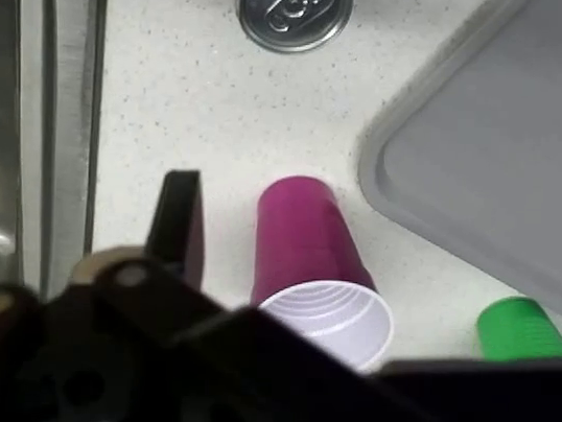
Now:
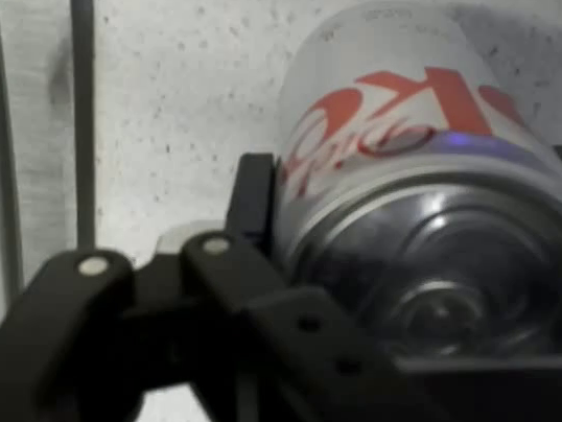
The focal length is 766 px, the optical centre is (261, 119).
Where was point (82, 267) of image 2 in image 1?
on the gripper
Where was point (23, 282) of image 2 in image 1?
[56, 117]
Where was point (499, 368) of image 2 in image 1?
on the gripper
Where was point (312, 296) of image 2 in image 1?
on the gripper
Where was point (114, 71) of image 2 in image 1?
out of view
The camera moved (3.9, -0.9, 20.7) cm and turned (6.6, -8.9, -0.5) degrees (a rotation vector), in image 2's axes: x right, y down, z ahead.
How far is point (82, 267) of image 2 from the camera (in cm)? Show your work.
Same point in image 1: it moves with the camera, so can't triangulate
Depth ~ 11.5 cm
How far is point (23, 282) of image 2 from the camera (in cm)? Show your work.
Same point in image 1: (56, 117)
Lens distortion: small
Corrected for the turn = (56, 117) rotated by (-6.6, 8.9, 0.5) degrees = (178, 203)
Shift in x = 178 - 23 = 155 px
Pixels from centre = 178 - 261 = -83 px
Depth = (focal length * move right - pixels from centre * move ahead) / shift = (766 * 3.9 - (-83) * 20.7) / 155 = (2987.4 - (-1718.1)) / 155 = 4705.5 / 155 = 30.4 cm
